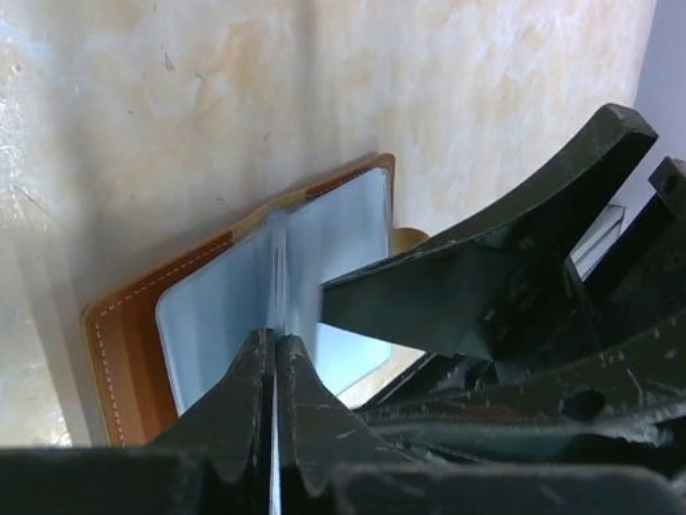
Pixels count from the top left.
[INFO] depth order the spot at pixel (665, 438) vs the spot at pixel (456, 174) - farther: The spot at pixel (456, 174).
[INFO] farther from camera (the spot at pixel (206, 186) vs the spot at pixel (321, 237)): The spot at pixel (321, 237).
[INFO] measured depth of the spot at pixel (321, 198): 8.5 inches.
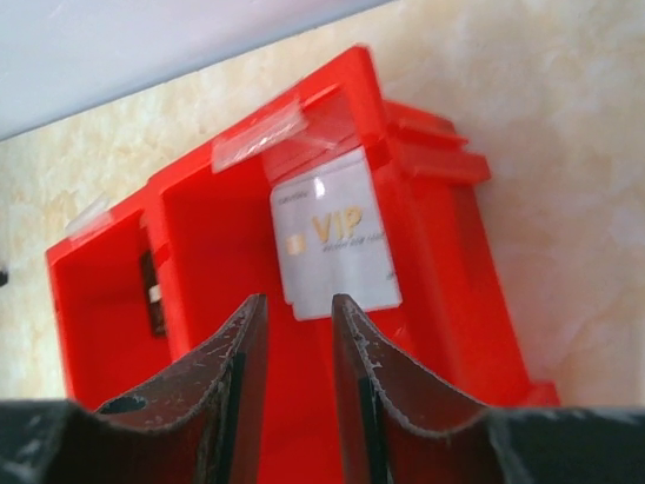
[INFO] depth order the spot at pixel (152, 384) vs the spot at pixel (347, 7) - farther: The spot at pixel (347, 7).
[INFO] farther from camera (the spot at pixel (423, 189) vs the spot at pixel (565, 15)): The spot at pixel (565, 15).
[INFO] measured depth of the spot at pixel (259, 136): 6.8 inches.
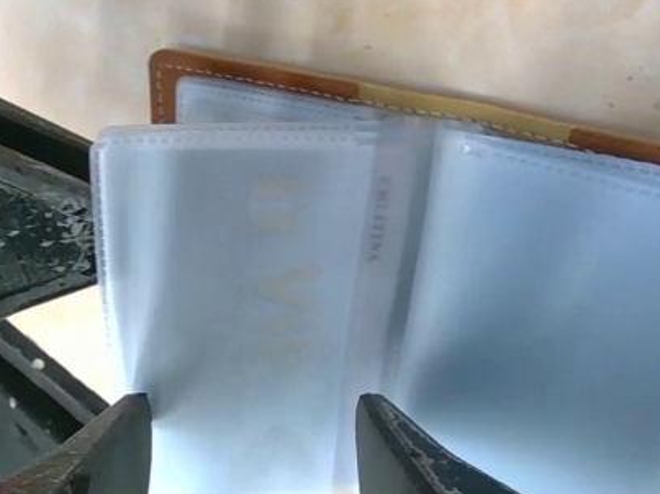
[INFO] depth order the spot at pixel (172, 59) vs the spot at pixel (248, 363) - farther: The spot at pixel (172, 59).
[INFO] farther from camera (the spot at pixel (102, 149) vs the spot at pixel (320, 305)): The spot at pixel (320, 305).
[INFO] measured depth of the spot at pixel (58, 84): 8.1 inches.
